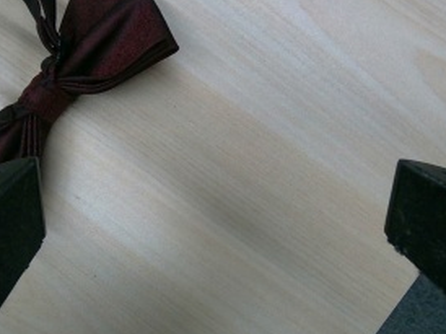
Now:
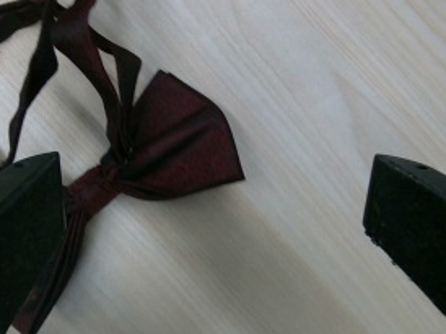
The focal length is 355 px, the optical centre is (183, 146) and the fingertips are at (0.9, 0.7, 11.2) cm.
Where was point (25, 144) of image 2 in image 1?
out of view
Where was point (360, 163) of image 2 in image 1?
[307, 18]
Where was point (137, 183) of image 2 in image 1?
[78, 77]
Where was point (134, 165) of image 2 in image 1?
[71, 61]
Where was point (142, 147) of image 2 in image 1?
[76, 45]
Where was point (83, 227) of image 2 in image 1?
[43, 135]
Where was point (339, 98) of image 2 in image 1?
out of view
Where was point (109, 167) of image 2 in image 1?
[47, 66]
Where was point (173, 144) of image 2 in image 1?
[104, 33]
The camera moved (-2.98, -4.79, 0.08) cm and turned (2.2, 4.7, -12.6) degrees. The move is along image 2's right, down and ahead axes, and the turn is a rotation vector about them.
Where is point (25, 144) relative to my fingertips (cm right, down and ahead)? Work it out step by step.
Match in image 1: out of view, so can't triangulate
Depth ~ 16.0 cm
Right of the camera = (x - centre x) * depth / focal length = (25 - 183) * 16.0 / 355 = -7.1 cm
Down from the camera = (y - centre y) * depth / focal length = (144 - 146) * 16.0 / 355 = -0.1 cm
Offset = (right, down, depth) - fingertips = (-7.1, -0.1, 16.0) - (0.9, 0.7, 11.2) = (-8.0, -0.8, 4.8) cm
Between the fingers? no
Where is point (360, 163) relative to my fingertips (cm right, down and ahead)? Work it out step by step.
Match in image 1: (307, 18)
Lens distortion: small
Without the rotation = (307, 18) rotated by (-2.2, -4.7, 12.6) degrees = (296, 62)
Disparity in y = 62 - 163 = -101 px
Pixels from centre = 62 - 146 = -84 px
Depth = (focal length * move down - pixels from centre * move ahead) / disparity = (355 * (-4.79) - (-84) * 0.08) / (-101) = (-1700.45 - (-6.72)) / (-101) = -1693.73 / (-101) = 16.8 cm
Right of the camera = (x - centre x) * depth / focal length = (360 - 183) * 16.8 / 355 = 8.4 cm
Down from the camera = (y - centre y) * depth / focal length = (163 - 146) * 16.8 / 355 = 0.8 cm
Offset = (right, down, depth) - fingertips = (8.4, 0.8, 16.8) - (0.9, 0.7, 11.2) = (7.5, 0.1, 5.6) cm
Between the fingers? no
